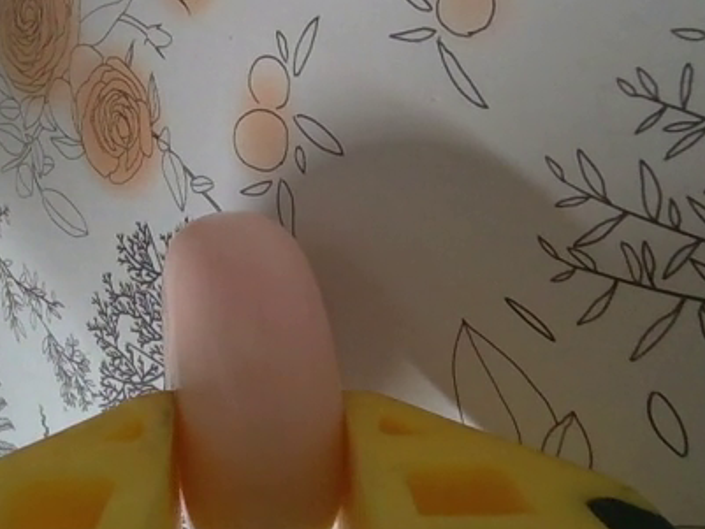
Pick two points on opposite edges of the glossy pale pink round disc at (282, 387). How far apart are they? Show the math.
Physical span: about 2.0 cm
Edges: (178, 399), (340, 381)
Span in the image = sqrt((340 - 178)^2 + (399 - 381)^2) = 163 px
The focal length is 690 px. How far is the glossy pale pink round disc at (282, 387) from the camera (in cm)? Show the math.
Distance = focal length * physical span / span in the image = 690 * 2.0 / 163 = 8.5 cm
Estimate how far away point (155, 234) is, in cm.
14.3
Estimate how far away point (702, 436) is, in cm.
7.8
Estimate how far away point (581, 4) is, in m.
0.084
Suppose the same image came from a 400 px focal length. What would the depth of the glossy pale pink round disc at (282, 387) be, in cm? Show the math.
Distance = focal length * physical span / span in the image = 400 * 2.0 / 163 = 4.9 cm
